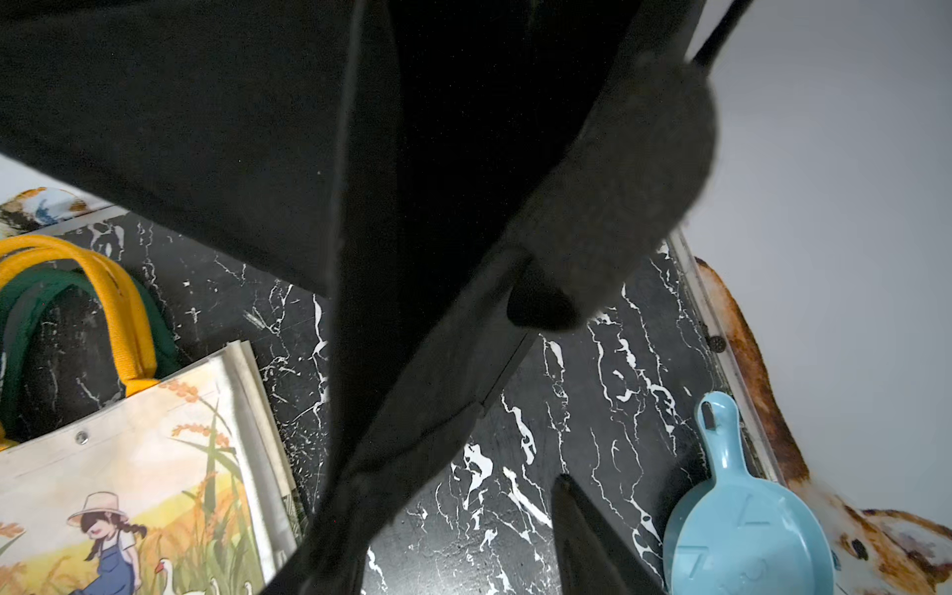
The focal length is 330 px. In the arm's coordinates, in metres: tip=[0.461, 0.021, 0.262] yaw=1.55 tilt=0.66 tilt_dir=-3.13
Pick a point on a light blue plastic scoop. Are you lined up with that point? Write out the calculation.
Light blue plastic scoop: pixel (745, 542)
Going straight down, the gripper lands at: (469, 407)
Offset right in the image ≈ 0.254 m
Offset up in the image ≈ -0.108 m
Image right, in the arm's axes = (cos(yaw), sin(yaw)) = (cos(1.55), sin(1.55)) = (0.021, 1.000)
Image up, in the arm's axes = (-sin(yaw), cos(yaw)) = (-1.000, 0.021)
Move = offset right × image right + offset up × image up = 0.254 × (0.021, 1.000) + (-0.108) × (-1.000, 0.021) = (0.113, 0.252) m
New position = tip + move = (0.461, 0.021) + (0.113, 0.252) = (0.574, 0.273) m
Length of the move = √(0.113² + 0.252²) = 0.276 m
Lined up (within 0.02 m)? 0.276 ≥ 0.02, so no
